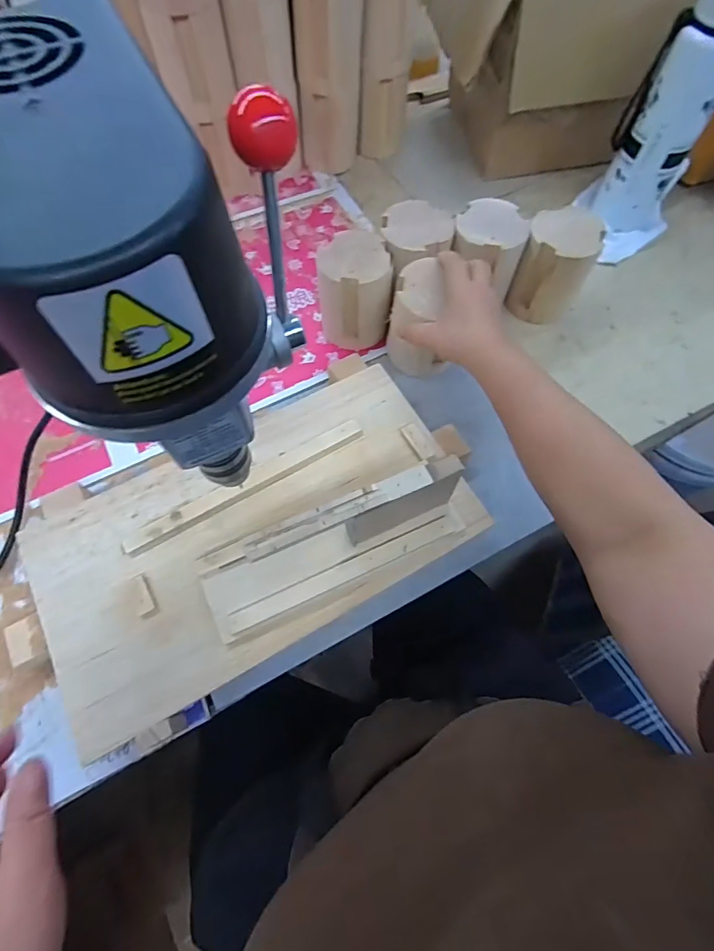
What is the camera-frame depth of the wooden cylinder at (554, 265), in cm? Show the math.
Edge pixels: (575, 206), (535, 325)
Real size parallel to the image plane ≈ 14.2 cm
Apparent size = √((575 - 535)² + (325 - 206)²) = 126 px
Focal length ≈ 460 px
Distance from the camera = focal length × real size / apparent size = 460 × 14.2 / 126 = 51.8 cm
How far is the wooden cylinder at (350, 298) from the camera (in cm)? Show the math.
Edge pixels: (349, 229), (361, 352)
Real size parallel to the image plane ≈ 13.8 cm
Apparent size = √((361 - 349)² + (352 - 229)²) = 124 px
Distance from the camera = focal length × real size / apparent size = 460 × 13.8 / 124 = 51.2 cm
